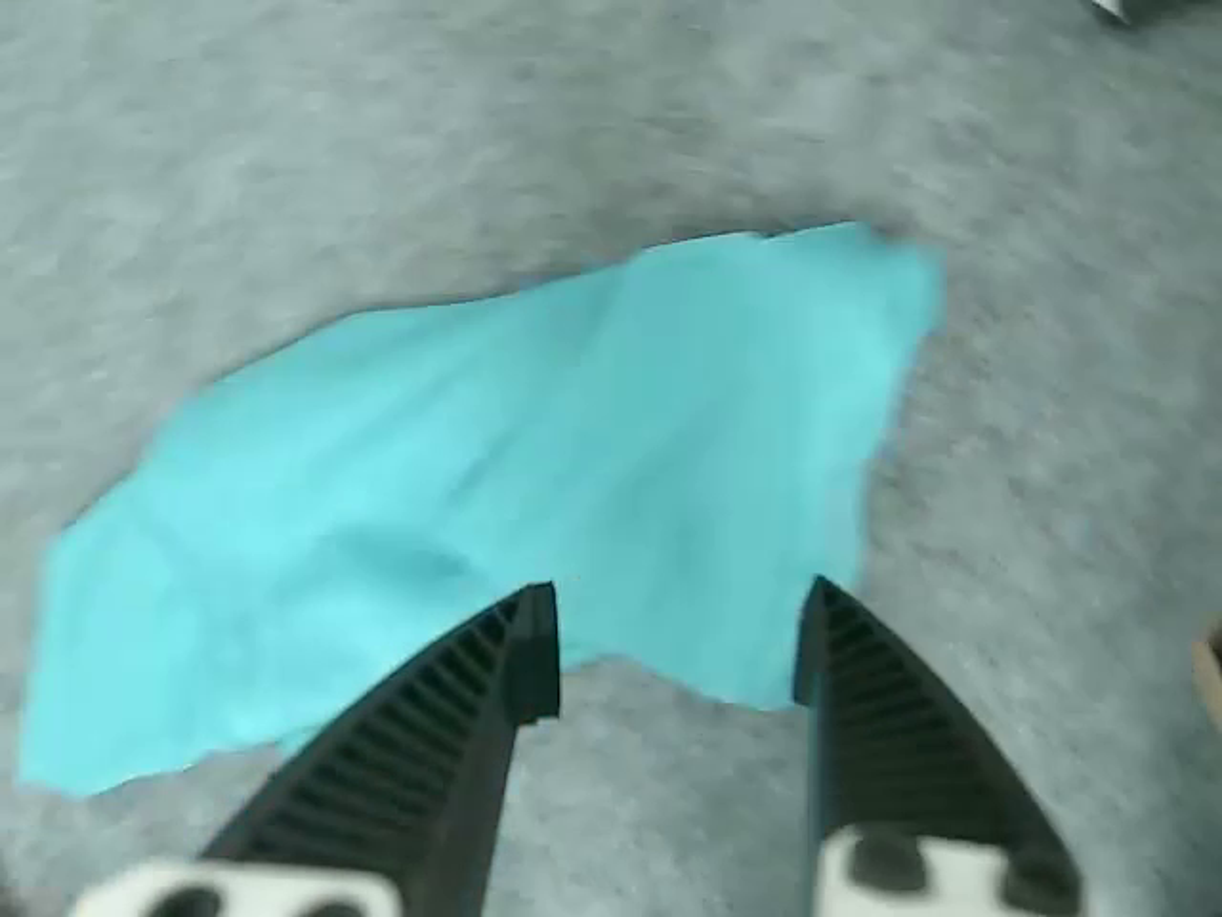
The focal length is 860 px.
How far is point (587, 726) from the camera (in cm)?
28.5
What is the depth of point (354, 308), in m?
0.302
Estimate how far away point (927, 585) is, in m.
0.272
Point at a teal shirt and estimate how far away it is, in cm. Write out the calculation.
Location: (518, 480)
Edge pixels: (49, 559), (871, 457)
Size in the image = sqrt((871 - 49)^2 + (559 - 457)^2) = 828 px
Real size ≈ 28.6 cm
Distance from the camera = focal length * real size / size in the image = 860 * 28.6 / 828 = 29.7 cm
